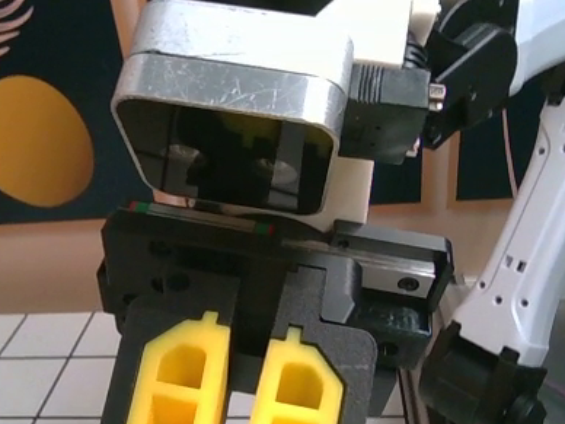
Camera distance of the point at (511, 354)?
~41.9 cm

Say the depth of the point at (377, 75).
~10.9 cm

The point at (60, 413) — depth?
~61.4 cm

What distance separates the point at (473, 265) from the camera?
~78.7 cm

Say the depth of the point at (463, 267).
~78.9 cm

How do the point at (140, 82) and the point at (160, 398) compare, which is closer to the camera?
the point at (140, 82)

